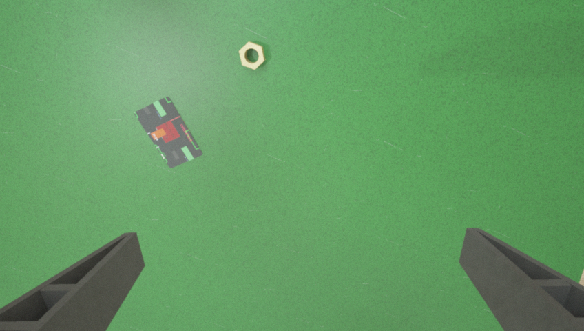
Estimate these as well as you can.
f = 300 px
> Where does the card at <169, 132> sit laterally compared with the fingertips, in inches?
I'd say 6.6 inches to the left.
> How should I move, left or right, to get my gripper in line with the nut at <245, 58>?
Should be left.
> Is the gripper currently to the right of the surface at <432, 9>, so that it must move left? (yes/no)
No.
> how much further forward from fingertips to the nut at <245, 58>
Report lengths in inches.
About 11.0 inches, forward only.
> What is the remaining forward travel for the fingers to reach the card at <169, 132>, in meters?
0.298 meters more.
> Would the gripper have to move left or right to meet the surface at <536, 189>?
It's right for the surface at <536, 189>.
